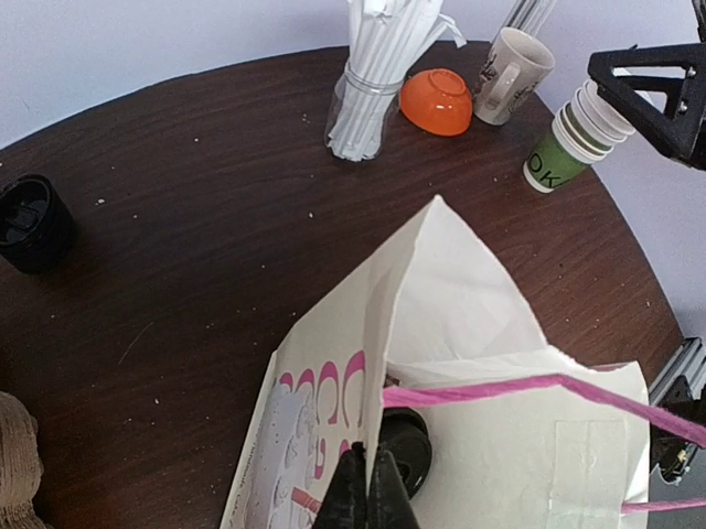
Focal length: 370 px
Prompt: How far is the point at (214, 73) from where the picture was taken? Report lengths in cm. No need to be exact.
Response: Looks like 45cm.

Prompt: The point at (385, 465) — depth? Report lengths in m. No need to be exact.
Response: Looks like 0.08m.

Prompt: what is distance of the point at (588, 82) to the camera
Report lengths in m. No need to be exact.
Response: That's 0.35m.

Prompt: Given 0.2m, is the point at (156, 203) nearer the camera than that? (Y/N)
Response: N

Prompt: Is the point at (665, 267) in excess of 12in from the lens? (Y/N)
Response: Y

